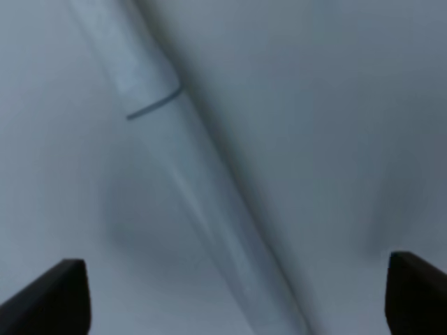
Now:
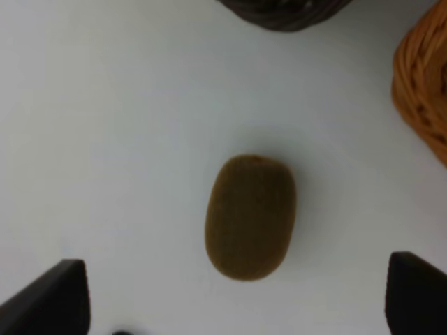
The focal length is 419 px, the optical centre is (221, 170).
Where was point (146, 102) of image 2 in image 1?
out of view
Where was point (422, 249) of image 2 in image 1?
out of view
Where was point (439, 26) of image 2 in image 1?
out of view
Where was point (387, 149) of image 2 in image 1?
out of view
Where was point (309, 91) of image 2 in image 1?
out of view
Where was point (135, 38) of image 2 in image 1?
out of view
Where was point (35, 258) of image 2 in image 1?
out of view
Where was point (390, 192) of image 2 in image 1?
out of view
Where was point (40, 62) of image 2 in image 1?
out of view
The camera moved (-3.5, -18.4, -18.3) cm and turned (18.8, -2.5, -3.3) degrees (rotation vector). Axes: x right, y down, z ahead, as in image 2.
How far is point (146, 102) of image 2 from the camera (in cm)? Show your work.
Match in image 1: out of view, so can't triangulate
Estimated depth: about 28.0 cm
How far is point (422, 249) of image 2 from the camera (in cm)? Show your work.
Match in image 1: out of view, so can't triangulate
Estimated depth: about 28.0 cm
